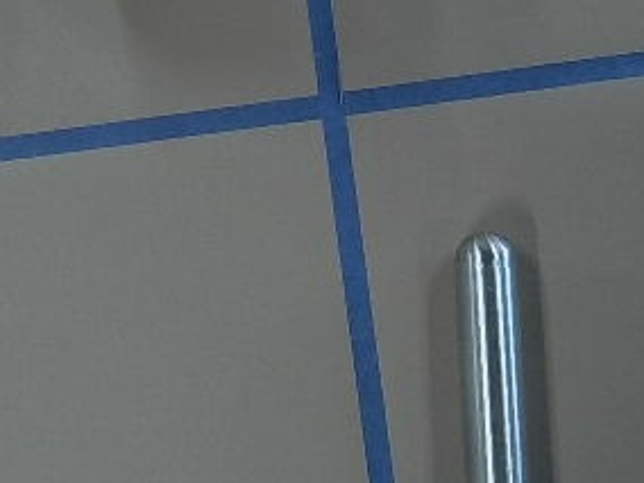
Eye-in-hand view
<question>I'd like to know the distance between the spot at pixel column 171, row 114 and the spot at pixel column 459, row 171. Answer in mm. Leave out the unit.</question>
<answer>119</answer>
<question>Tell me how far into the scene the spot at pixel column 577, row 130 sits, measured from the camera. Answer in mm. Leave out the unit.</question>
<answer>420</answer>
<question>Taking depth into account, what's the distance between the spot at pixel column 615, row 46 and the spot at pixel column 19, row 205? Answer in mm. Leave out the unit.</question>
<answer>250</answer>
